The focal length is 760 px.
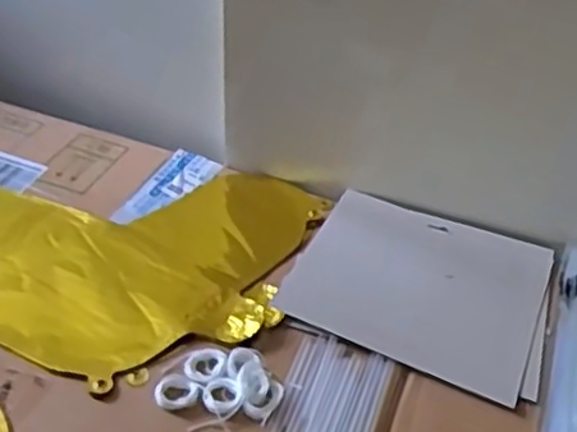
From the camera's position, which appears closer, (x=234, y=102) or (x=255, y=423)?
(x=255, y=423)

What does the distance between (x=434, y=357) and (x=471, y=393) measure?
3.8 cm

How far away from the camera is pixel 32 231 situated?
2.148 feet

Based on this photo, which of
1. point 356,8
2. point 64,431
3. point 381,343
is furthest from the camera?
point 356,8

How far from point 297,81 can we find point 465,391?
1.019 feet

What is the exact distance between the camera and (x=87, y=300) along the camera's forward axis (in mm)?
603

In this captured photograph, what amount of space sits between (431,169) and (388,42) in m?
0.134

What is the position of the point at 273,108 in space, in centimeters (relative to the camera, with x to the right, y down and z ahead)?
(-1.4, -10.3, 71.1)

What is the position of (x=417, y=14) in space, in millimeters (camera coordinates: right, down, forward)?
(114, -177, 649)

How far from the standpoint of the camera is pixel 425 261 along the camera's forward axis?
65.3 cm

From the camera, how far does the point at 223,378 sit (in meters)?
0.552

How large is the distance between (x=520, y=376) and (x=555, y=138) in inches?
9.23

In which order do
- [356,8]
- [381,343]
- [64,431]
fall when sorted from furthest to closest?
[356,8]
[381,343]
[64,431]

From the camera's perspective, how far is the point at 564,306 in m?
0.611

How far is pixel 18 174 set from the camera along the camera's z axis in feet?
2.357

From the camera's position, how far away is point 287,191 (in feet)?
2.359

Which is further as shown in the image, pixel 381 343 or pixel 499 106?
pixel 499 106

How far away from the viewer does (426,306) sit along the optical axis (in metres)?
0.615

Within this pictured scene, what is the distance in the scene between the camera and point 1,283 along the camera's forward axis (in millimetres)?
615

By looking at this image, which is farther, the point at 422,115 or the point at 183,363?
the point at 422,115

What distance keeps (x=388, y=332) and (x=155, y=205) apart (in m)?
0.241

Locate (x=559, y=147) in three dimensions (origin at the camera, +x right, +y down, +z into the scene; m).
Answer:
(0.251, -0.063, 0.685)

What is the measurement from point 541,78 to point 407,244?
0.633 feet
